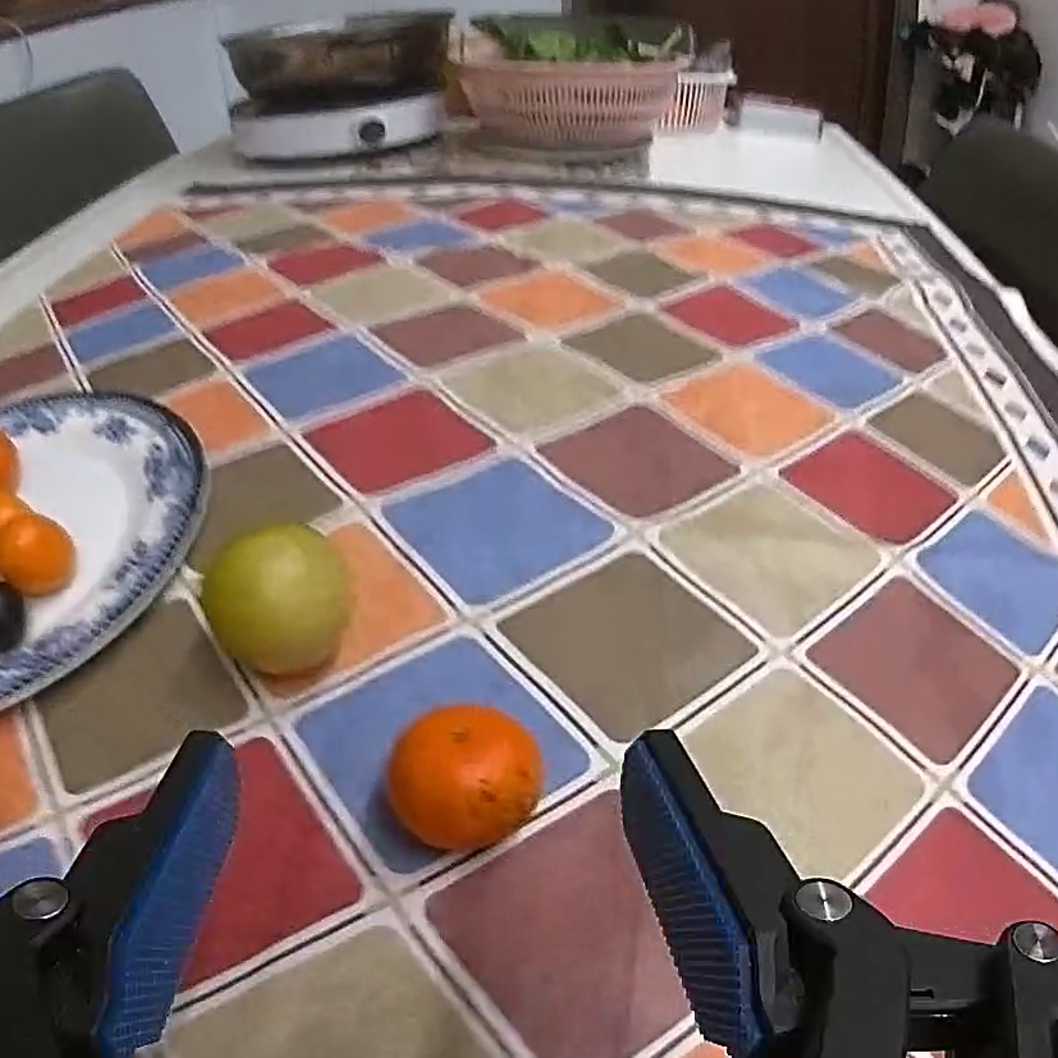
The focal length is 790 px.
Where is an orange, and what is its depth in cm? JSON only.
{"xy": [465, 764], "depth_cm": 19.0}
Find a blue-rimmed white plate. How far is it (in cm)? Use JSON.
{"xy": [109, 465], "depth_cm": 34.9}
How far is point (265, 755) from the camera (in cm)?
23.2
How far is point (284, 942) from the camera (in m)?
0.19
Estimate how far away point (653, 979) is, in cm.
17.1
